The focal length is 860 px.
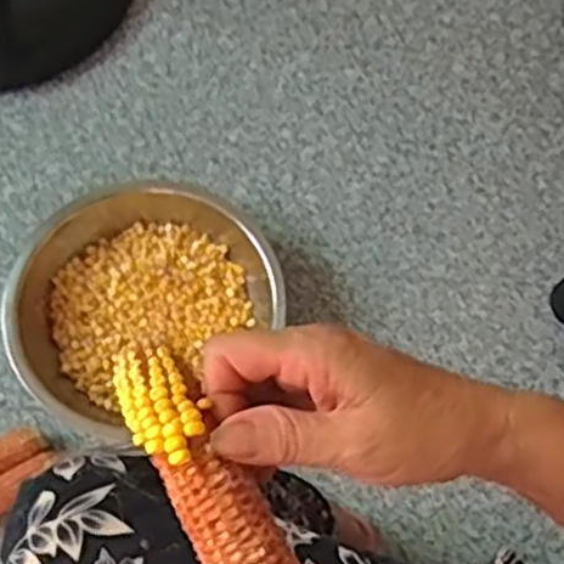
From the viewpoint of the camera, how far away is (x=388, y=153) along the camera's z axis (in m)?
1.059

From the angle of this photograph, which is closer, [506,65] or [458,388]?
[458,388]

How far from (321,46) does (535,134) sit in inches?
11.45

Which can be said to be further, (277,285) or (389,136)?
(389,136)

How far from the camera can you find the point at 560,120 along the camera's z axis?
1.091m

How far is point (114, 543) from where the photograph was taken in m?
0.458

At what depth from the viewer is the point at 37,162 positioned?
3.418ft

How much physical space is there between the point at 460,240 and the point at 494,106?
198 millimetres

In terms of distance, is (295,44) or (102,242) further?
(295,44)

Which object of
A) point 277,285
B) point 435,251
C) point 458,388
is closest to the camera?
point 458,388

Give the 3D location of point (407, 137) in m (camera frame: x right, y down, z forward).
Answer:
(0.155, -0.176, 1.071)

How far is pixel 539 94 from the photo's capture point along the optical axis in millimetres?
1108

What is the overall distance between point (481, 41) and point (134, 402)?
3.080 ft

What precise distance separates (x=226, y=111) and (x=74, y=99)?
18.5cm

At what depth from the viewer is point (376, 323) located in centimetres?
96.7

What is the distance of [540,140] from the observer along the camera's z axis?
3.531ft

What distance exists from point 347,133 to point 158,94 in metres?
0.236

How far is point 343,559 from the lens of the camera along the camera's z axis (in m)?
0.470

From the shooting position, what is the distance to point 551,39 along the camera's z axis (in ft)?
3.742

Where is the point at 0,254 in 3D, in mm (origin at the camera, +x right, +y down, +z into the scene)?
(-318, -30, 992)

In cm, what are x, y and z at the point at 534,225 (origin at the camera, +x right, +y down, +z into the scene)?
(30.1, -6.7, 103.0)

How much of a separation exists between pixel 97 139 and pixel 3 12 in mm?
284

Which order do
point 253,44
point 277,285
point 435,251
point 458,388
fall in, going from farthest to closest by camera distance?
1. point 253,44
2. point 435,251
3. point 277,285
4. point 458,388
